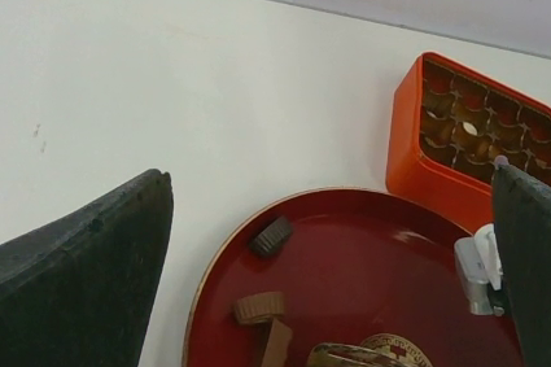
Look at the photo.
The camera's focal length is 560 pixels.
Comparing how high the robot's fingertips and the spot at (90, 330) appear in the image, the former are higher.
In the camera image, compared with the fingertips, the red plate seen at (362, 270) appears lower.
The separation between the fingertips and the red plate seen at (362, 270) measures 31 cm.
